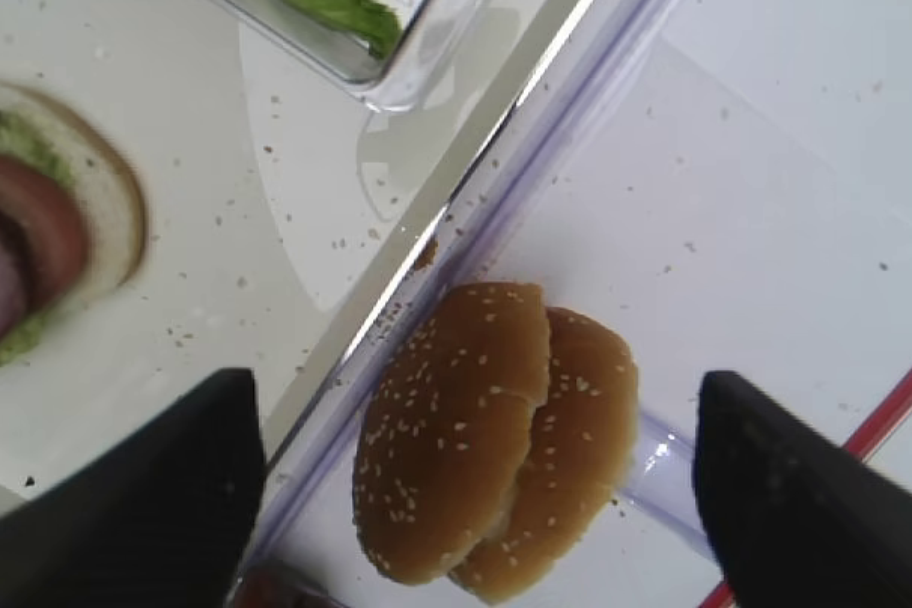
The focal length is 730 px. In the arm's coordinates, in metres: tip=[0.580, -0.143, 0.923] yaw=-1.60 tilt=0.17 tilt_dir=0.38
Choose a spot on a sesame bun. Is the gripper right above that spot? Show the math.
Sesame bun: at (443, 443)
Spot straight below the gripper: (504, 225)
Offset right in the picture ≈ -0.012 m
Offset up in the picture ≈ -0.037 m
Picture right, in the arm's axes = (cos(yaw), sin(yaw)) = (cos(-1.60), sin(-1.60)) = (-0.029, -1.000)
Picture up, in the arm's axes = (-sin(yaw), cos(yaw)) = (1.000, -0.029)
Move = offset right × picture right + offset up × picture up = -0.012 × (-0.029, -1.000) + (-0.037) × (1.000, -0.029) = (-0.037, 0.013) m
Target = tip + move = (0.580, -0.143) + (-0.037, 0.013) = (0.543, -0.130) m
Length of the move = √((-0.037)² + 0.013²) = 0.039 m
Lined up (within 0.02 m)? 0.039 ≥ 0.02, so no
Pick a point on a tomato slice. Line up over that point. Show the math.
Tomato slice: at (29, 197)
Spot straight below the gripper: (504, 225)
Offset right in the picture ≈ -0.150 m
Offset up in the picture ≈ 0.014 m
Picture right, in the arm's axes = (cos(yaw), sin(yaw)) = (cos(-1.60), sin(-1.60)) = (-0.029, -1.000)
Picture up, in the arm's axes = (-sin(yaw), cos(yaw)) = (1.000, -0.029)
Move = offset right × picture right + offset up × picture up = -0.150 × (-0.029, -1.000) + 0.014 × (1.000, -0.029) = (0.018, 0.150) m
Target = tip + move = (0.580, -0.143) + (0.018, 0.150) = (0.598, 0.007) m
Length of the move = √(0.018² + 0.150²) = 0.151 m
Lined up before moving (within 0.02 m)? 0.151 ≥ 0.02, so no
